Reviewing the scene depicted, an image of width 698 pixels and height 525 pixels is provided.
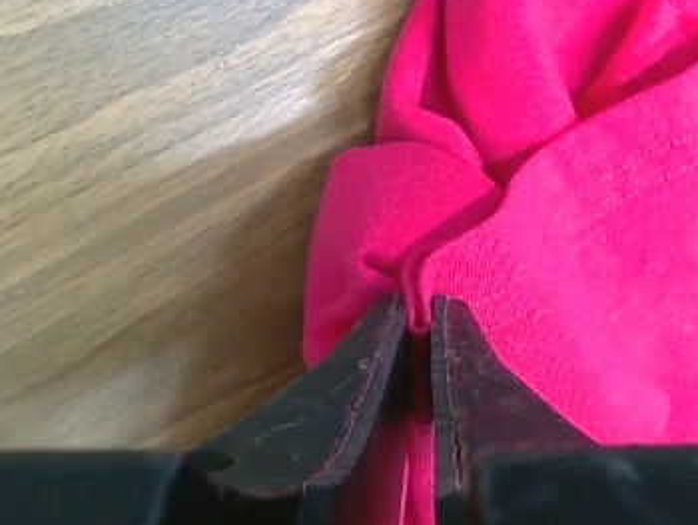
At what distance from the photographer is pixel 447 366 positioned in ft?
0.359

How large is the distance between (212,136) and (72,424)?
0.068m

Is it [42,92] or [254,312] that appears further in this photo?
[254,312]

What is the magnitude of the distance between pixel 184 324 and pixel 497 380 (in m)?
0.099

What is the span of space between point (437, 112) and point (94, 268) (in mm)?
82

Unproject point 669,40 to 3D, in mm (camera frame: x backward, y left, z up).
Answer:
(-183, -79, 55)

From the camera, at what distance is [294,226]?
0.188 meters

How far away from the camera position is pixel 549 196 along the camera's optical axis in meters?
0.166

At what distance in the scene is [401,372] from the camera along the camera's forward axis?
0.121 metres

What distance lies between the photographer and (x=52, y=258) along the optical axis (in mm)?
166

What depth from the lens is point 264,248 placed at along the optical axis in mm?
187

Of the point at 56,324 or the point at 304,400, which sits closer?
the point at 304,400

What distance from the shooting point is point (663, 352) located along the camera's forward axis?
0.611 feet

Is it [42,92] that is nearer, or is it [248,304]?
[42,92]

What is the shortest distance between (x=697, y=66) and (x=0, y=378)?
0.167 m

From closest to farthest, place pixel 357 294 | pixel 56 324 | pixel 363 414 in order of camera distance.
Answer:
pixel 363 414 → pixel 357 294 → pixel 56 324

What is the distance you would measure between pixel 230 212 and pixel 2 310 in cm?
4.9

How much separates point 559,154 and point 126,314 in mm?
100

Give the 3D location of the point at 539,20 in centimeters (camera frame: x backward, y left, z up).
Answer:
(-17.3, -4.4, 5.5)

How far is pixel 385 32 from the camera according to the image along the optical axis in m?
0.186

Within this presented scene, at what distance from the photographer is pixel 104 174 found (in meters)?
0.167

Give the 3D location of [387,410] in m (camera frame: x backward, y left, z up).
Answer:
(-0.105, -0.005, -0.019)

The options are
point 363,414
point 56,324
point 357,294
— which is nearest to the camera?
point 363,414
